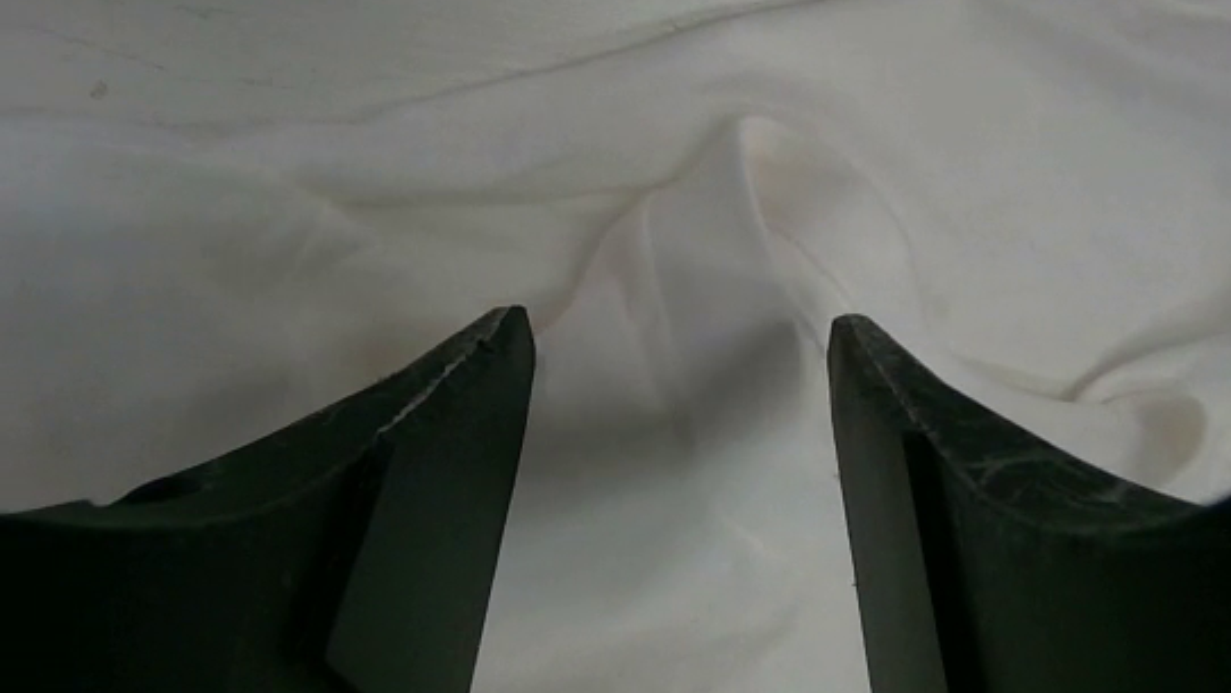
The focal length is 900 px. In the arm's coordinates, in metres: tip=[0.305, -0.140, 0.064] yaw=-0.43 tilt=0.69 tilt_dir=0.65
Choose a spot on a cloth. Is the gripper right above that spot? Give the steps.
Cloth: at (1139, 189)
Where the gripper would land: (607, 251)
Gap right in the image ~ 0.144 m
Gap up in the image ~ 0.002 m
Image right, in the arm's axes = (cos(yaw), sin(yaw)) = (cos(-0.43), sin(-0.43)) = (0.909, -0.417)
Image up, in the arm's axes = (-sin(yaw), cos(yaw)) = (0.417, 0.909)
Move = gap right * image right + gap up * image up = 0.144 * (0.909, -0.417) + 0.002 * (0.417, 0.909) = (0.132, -0.058) m
New position = tip + move = (0.305, -0.140) + (0.132, -0.058) = (0.437, -0.198) m
Length of the move = sqrt(0.132**2 + (-0.058)**2) = 0.144 m
Lined up (within 0.02 m)? 0.144 >= 0.02, so no
